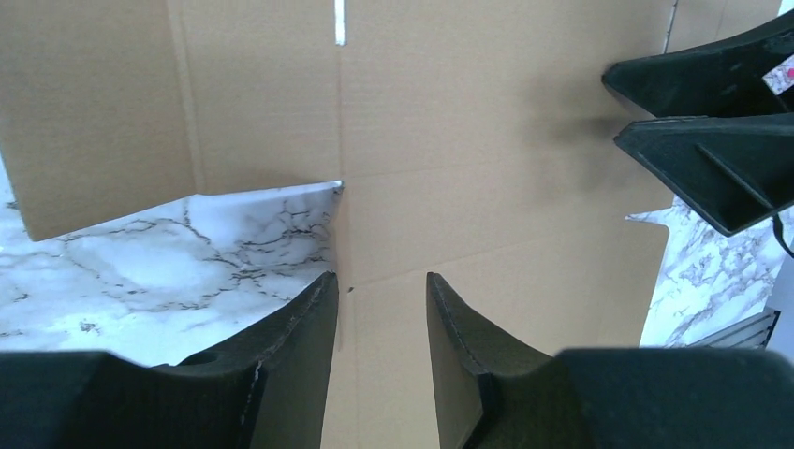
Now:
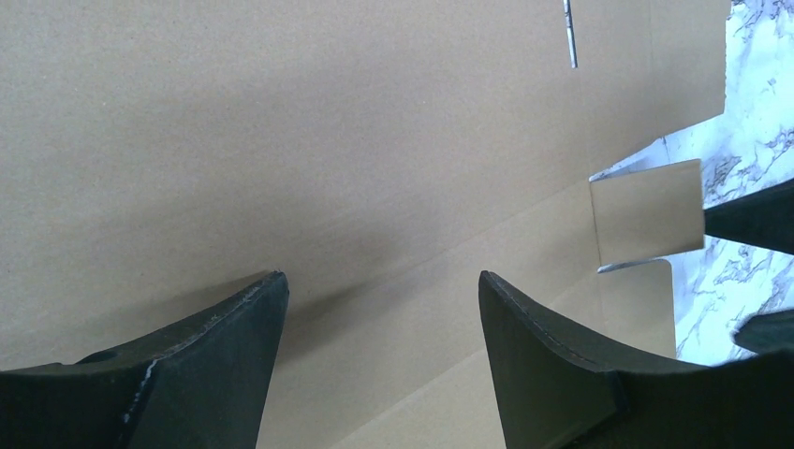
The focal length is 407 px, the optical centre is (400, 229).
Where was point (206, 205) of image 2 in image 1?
[469, 48]
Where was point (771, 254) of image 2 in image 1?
[716, 276]
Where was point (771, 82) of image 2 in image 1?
hidden
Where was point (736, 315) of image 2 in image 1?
[682, 310]
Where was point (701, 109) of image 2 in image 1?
hidden
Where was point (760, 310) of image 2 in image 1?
[696, 315]
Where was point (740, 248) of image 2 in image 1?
[701, 258]
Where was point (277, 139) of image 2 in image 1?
[515, 28]
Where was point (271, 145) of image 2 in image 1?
[511, 29]
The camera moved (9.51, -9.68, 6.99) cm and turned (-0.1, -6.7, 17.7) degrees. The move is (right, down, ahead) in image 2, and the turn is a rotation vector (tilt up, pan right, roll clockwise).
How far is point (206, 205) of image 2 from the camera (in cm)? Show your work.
Same point in image 1: (469, 48)
Lens distortion: small
Corrected for the turn = (469, 48) rotated by (0.1, 6.7, -17.7) degrees = (458, 24)
Parallax in x = 458 - 206 = 252 px
Pixels from centre = 458 - 400 = 58 px
Depth = (focal length × move right - pixels from centre × move ahead) / parallax = (407 × 9.51 - 58 × 6.99) / 252 = (3870.57 - 405.42) / 252 = 3465.15 / 252 = 13.8 cm
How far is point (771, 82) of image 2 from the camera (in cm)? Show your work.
Same point in image 1: hidden, so can't triangulate
Depth by eye ≈ 32.0 cm
